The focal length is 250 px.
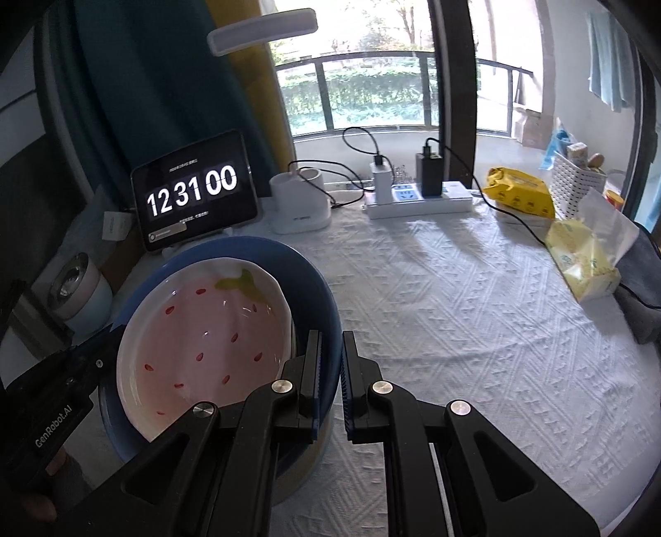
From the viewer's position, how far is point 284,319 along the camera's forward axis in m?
0.12

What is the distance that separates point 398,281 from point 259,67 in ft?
1.27

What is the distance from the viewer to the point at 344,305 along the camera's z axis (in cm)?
28.4

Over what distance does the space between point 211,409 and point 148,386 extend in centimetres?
10.0

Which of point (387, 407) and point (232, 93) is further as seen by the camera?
point (232, 93)

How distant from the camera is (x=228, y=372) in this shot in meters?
0.16

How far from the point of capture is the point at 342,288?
30.3 centimetres

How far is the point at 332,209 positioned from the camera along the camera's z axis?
437mm

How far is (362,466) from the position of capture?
15.7cm

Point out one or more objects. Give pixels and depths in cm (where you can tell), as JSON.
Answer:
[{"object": "tablet clock", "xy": [194, 194], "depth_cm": 40.2}, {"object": "cream plate", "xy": [301, 471], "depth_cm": 13.1}, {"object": "blue bowl", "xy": [310, 289], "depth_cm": 13.5}, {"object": "white basket", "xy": [574, 186]}, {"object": "tissue pack", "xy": [586, 256]}, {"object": "pink strawberry-pattern dish", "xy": [202, 331], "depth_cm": 16.8}]

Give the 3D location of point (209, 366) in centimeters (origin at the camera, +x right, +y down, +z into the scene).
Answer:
(-8.5, 7.0, 16.2)

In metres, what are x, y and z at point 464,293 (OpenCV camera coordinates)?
(0.160, 0.028, 0.265)

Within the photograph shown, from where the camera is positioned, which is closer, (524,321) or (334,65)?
(524,321)

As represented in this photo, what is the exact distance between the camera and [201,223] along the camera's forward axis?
1.362 feet

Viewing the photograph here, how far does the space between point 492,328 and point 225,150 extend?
18.98 inches

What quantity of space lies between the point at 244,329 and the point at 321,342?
84 mm

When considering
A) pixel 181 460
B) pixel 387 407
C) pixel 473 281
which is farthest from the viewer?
pixel 473 281

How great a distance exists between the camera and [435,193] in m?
0.38
